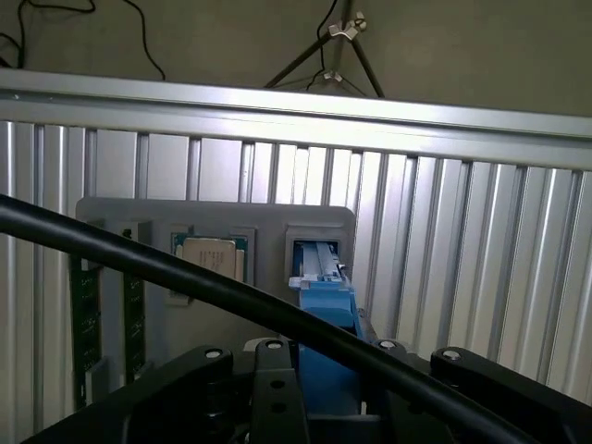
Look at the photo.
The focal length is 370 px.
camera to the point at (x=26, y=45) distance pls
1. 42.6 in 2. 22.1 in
1.
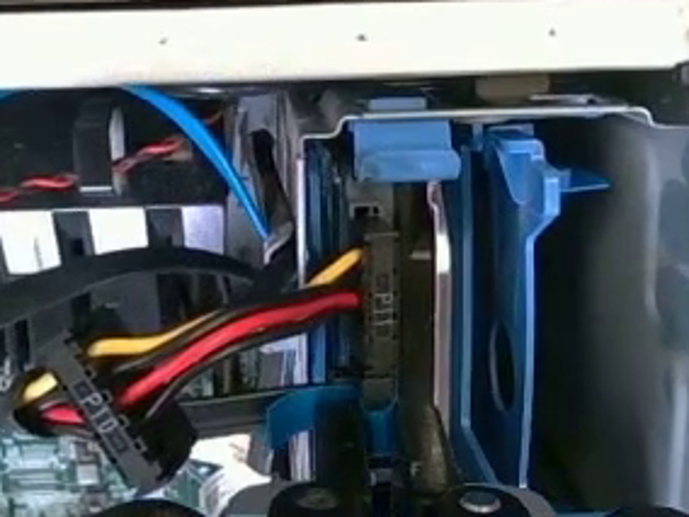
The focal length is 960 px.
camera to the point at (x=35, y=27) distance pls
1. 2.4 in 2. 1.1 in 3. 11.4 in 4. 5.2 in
4.
